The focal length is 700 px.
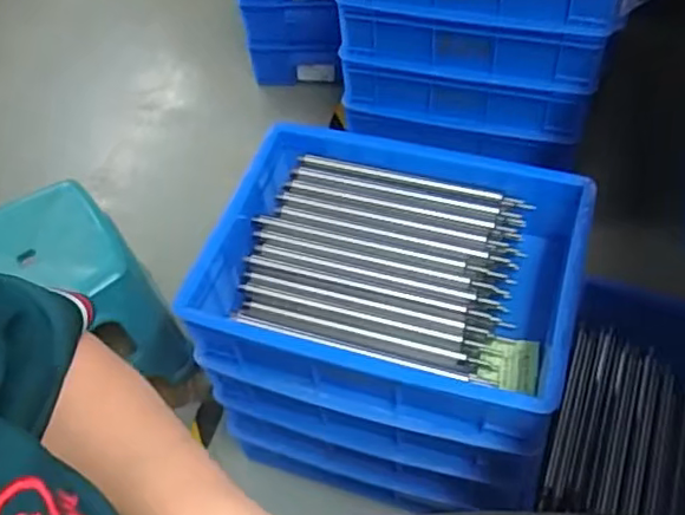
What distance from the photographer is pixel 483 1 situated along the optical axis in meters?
0.96

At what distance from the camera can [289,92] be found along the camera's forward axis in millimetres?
1532

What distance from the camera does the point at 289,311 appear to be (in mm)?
787

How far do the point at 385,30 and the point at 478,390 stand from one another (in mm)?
613

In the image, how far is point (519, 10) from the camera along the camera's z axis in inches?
37.53

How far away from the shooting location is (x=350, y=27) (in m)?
1.08

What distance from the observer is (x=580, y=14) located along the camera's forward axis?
928 mm

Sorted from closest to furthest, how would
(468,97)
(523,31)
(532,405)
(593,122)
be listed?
(532,405) < (523,31) < (468,97) < (593,122)

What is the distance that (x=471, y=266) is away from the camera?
778mm

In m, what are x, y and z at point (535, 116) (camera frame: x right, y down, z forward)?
(0.301, -0.220, 1.098)

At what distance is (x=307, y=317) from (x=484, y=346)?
201 millimetres

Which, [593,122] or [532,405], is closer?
[532,405]

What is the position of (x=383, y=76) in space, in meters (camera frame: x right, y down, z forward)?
(0.065, -0.290, 1.127)

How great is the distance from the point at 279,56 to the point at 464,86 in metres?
0.53

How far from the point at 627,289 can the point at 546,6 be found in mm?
434

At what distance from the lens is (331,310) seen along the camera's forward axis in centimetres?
77.9

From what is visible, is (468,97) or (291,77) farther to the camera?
(291,77)

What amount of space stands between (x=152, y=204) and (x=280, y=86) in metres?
0.39

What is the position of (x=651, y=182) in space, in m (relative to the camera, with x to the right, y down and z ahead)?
(0.583, -0.142, 1.330)

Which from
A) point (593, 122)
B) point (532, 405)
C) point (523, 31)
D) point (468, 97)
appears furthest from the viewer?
point (593, 122)

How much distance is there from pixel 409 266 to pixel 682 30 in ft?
3.02

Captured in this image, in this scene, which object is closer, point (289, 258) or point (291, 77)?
point (289, 258)

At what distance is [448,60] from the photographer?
1056 millimetres
